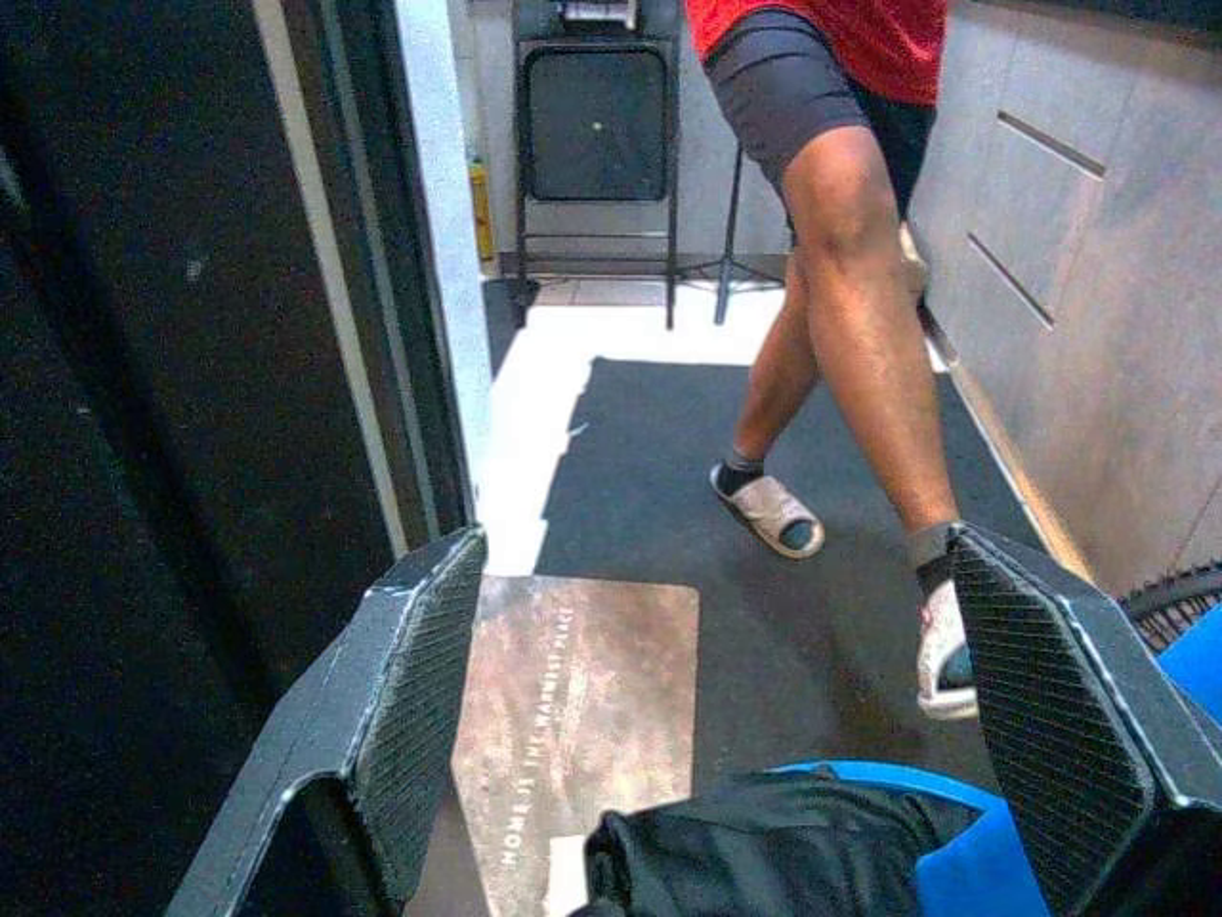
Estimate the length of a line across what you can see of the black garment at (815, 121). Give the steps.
Physical size: about 13.6 cm
Endpoints: (772, 184), (847, 76)
Size in pixels = sqrt((847 - 772)^2 + (184 - 76)^2) = 131 px
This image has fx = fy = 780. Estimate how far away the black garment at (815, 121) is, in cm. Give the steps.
Depth = focal length * physical size / size in pixels = 780 * 13.6 / 131 = 81.0 cm
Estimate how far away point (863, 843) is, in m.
0.352
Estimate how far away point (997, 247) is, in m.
1.436
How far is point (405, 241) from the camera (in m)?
0.932
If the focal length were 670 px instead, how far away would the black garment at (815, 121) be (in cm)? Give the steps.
Depth = focal length * physical size / size in pixels = 670 * 13.6 / 131 = 69.6 cm
